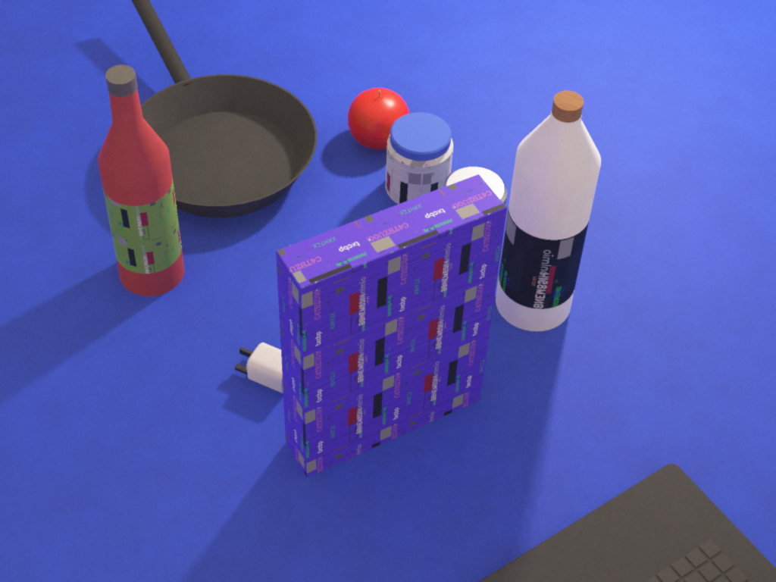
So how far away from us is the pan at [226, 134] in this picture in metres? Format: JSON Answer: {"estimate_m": 1.72}
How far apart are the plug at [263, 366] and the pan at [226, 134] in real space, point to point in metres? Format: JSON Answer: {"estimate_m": 0.40}
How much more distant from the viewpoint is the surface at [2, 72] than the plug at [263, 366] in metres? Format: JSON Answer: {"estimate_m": 0.35}
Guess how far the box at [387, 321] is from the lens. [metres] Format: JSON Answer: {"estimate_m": 1.26}
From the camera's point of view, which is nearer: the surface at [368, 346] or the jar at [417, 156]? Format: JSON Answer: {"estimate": "surface at [368, 346]"}
